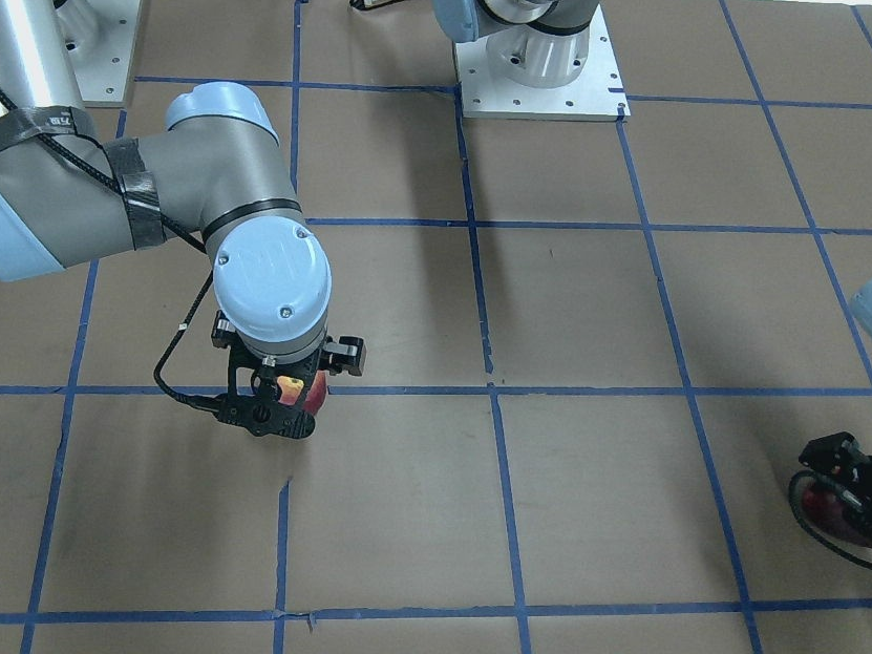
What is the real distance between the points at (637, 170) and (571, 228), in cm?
15.1
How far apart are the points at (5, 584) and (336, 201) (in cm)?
58.6
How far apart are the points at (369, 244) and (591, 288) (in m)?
0.292
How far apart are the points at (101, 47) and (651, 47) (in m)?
0.852
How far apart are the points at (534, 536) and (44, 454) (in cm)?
54.0
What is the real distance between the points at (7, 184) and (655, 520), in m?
0.720
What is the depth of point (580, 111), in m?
1.080
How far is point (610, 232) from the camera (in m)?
0.987
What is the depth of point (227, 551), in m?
0.765
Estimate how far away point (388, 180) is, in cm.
101.1
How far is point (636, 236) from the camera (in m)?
0.985
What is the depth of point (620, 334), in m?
0.907
